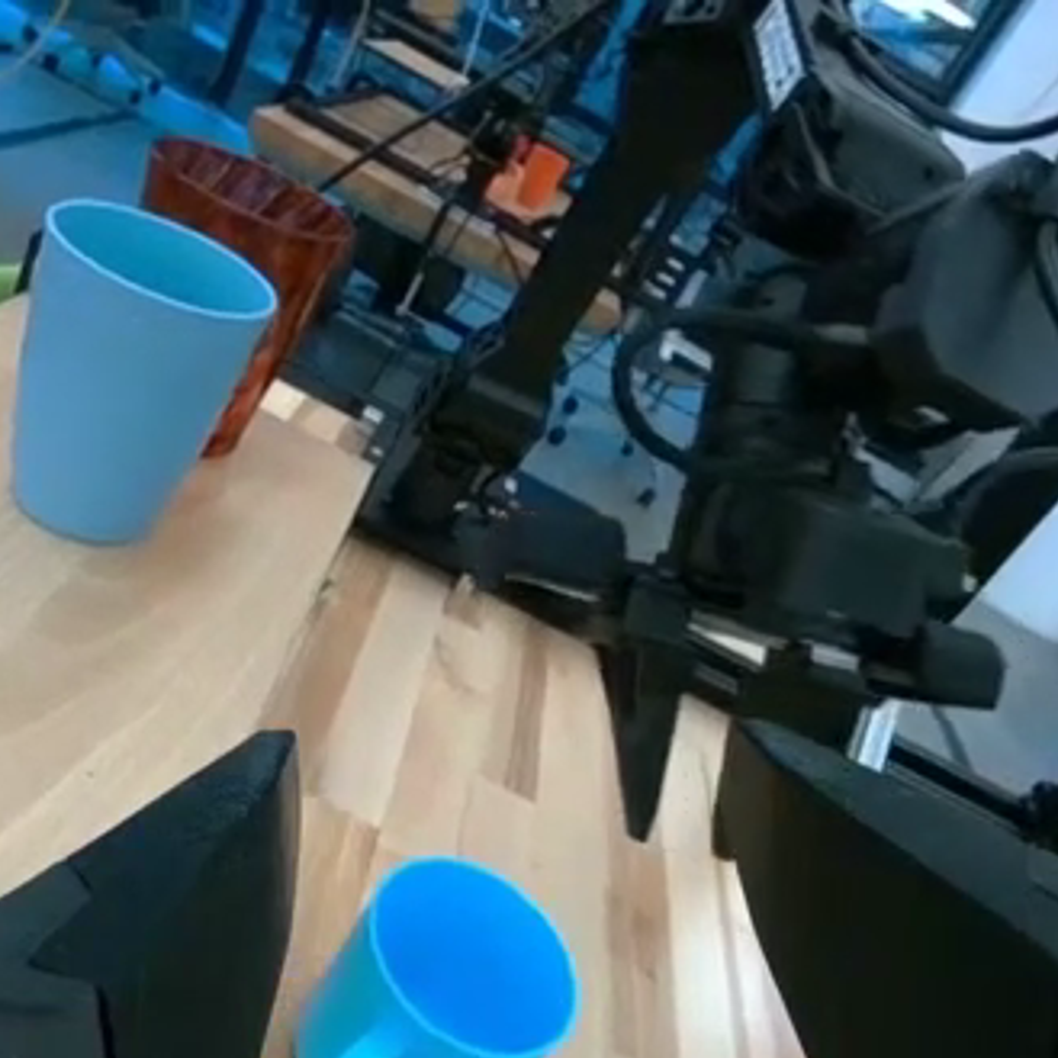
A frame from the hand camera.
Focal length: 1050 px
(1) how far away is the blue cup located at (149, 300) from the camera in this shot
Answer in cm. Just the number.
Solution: 32.2
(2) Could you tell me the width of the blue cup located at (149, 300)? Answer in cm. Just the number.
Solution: 6.7
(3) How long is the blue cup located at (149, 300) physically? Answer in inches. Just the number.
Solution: 4.6
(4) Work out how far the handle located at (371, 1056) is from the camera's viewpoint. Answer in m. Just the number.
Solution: 0.354
